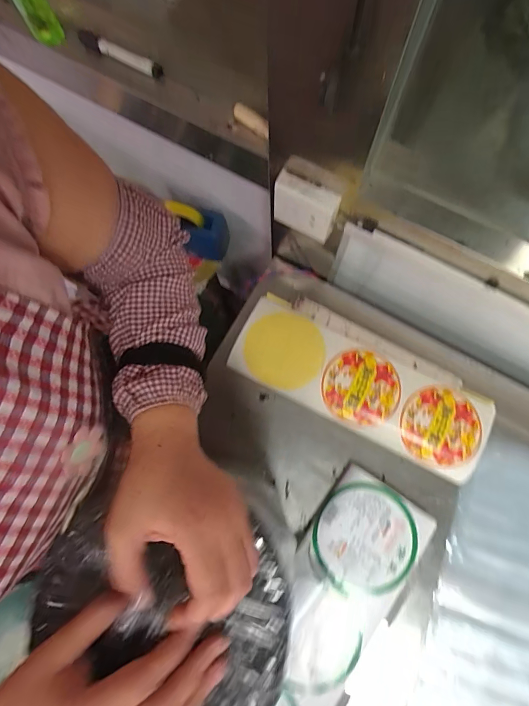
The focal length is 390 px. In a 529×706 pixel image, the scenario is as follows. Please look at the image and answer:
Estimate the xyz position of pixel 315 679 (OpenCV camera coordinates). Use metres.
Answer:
(0.078, 0.502, 0.605)

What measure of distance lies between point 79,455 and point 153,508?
0.222 ft

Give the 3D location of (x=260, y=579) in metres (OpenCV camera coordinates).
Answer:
(-0.003, 0.178, 0.309)

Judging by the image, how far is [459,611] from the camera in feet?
2.069

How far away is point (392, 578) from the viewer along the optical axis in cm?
61.9

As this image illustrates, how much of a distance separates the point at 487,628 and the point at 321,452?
0.374 meters

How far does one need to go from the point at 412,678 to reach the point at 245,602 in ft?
1.657

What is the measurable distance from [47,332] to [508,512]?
74.8 cm

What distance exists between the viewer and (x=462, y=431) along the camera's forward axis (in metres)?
0.657

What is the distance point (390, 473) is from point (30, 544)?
1.822ft

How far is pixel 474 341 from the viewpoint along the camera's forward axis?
75.1 centimetres

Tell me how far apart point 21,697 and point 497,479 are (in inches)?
27.63

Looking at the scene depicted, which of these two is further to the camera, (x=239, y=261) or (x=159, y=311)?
(x=239, y=261)

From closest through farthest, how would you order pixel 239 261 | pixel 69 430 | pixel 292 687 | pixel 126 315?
pixel 69 430 < pixel 126 315 < pixel 292 687 < pixel 239 261

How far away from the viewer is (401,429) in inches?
26.91

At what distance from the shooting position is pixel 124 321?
354 mm

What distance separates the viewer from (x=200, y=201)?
2.850 feet

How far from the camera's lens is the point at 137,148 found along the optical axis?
770mm

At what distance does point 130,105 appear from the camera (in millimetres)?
583

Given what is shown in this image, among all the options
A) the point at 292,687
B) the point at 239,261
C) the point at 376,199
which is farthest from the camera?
the point at 239,261

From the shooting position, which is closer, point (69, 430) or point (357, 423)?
point (69, 430)

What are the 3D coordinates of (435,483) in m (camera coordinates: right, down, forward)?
(0.292, 0.223, 0.670)

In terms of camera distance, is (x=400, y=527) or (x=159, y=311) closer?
(x=159, y=311)
